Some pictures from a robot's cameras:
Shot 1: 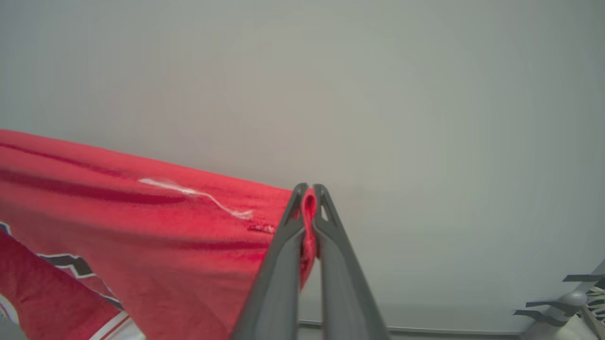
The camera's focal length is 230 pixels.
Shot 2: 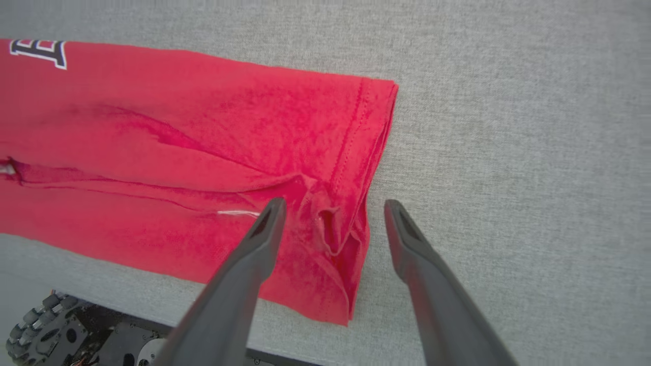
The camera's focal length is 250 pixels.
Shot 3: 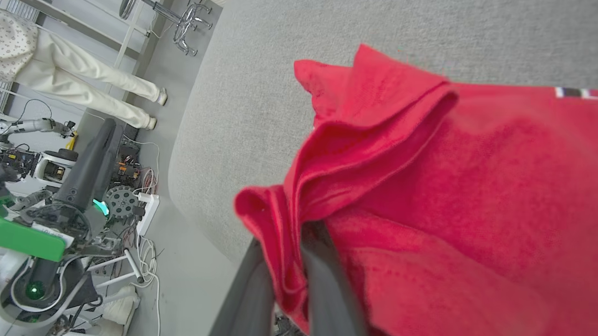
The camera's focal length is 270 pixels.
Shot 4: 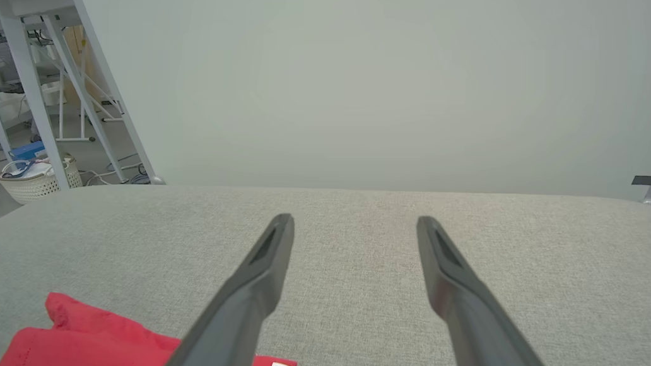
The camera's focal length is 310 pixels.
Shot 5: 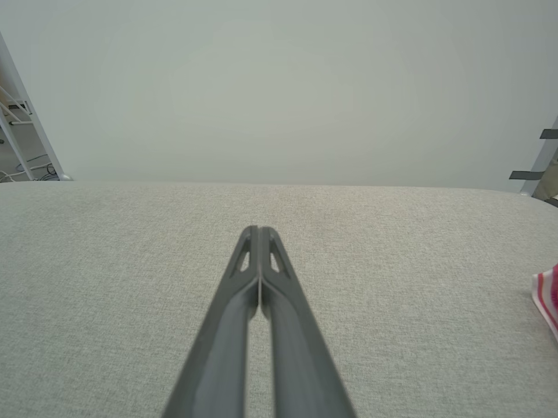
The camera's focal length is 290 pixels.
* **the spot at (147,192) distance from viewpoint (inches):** 17.3
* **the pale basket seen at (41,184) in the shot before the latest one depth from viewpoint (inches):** 52.7
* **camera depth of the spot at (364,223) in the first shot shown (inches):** 13.1
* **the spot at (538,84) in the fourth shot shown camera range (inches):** 20.6
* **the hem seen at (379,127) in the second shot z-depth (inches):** 5.3
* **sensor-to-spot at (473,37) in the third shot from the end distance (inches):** 6.5
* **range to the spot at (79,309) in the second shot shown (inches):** 7.4
